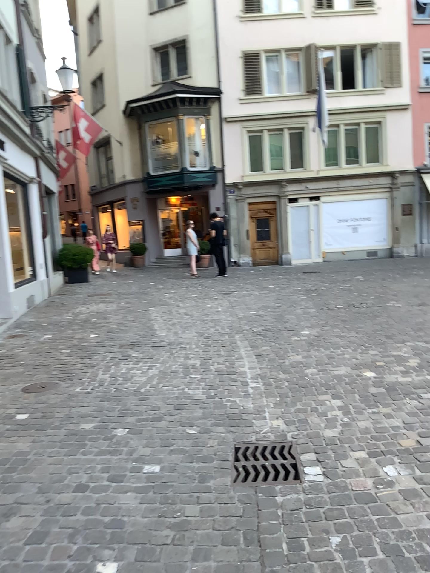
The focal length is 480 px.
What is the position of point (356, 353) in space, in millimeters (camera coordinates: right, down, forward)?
(1409, 729, 4738)

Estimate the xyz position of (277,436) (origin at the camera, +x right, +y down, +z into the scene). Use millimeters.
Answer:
(410, 1007, 3076)

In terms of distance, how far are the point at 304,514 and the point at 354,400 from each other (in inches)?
57.6

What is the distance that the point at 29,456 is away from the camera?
2.90m

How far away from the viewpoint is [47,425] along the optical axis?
337 centimetres

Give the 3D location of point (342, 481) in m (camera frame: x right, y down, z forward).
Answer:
(0.66, 1.04, 2.46)

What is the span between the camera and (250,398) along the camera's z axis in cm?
379

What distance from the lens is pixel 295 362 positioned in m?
4.63

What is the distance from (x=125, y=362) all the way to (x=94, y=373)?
418 millimetres

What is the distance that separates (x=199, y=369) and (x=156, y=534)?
2513 millimetres

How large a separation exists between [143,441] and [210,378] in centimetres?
134

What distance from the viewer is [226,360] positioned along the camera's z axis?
4.87 m

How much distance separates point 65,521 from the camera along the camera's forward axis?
224 centimetres

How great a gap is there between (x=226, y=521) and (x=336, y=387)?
1912 millimetres

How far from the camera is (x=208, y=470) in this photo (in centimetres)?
269

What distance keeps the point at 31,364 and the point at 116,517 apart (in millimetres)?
2987

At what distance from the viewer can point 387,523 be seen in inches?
82.0

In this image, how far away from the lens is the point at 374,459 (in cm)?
265
